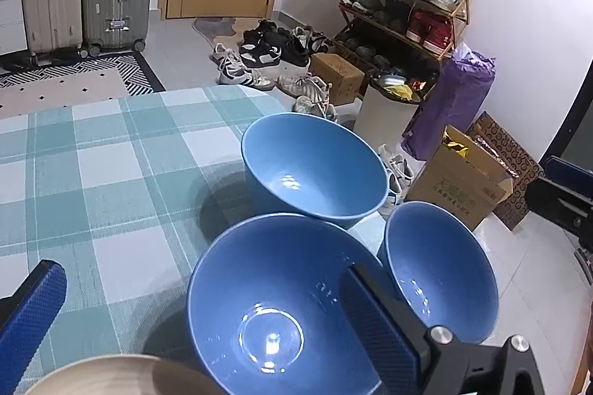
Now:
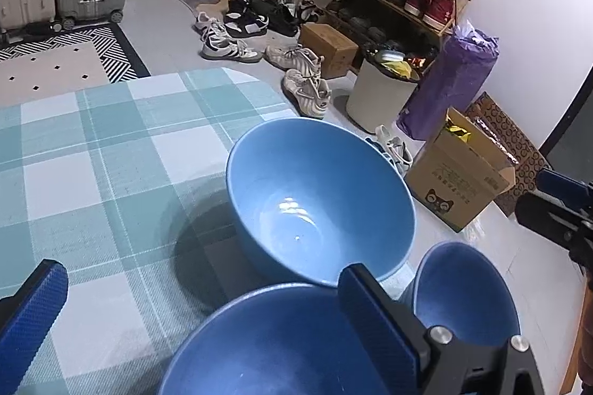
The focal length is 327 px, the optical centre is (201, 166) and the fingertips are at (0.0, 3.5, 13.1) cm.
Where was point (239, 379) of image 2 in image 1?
[251, 306]
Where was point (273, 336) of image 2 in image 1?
[278, 269]
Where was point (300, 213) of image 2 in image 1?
[297, 189]
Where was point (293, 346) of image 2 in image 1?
[295, 278]
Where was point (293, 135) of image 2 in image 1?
[297, 126]
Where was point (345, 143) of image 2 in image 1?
[341, 137]
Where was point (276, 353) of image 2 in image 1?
[282, 286]
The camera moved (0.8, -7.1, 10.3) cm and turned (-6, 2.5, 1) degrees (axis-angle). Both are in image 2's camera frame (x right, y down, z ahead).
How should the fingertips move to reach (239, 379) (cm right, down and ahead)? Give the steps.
Match in image 1: (251, 306)
Lens distortion: too large to triangulate
Depth ≈ 22.6 cm
Right of the camera ≈ 3.1 cm
Down from the camera ≈ 17.6 cm
From the fingertips = (right, down, depth) − fingertips = (3.1, 17.6, 22.6) − (0.0, 3.5, 13.1) = (3.1, 14.1, 9.5) cm
If I closed now, would that point be between the fingertips? no
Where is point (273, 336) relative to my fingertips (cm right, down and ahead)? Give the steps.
Match in image 1: (278, 269)
Lens distortion: too large to triangulate
Depth ≈ 22.8 cm
Right of the camera ≈ 5.7 cm
Down from the camera ≈ 13.5 cm
From the fingertips = (right, down, depth) − fingertips = (5.7, 13.5, 22.8) − (0.0, 3.5, 13.1) = (5.7, 10.0, 9.7) cm
If I closed now, would that point be between the fingertips? no
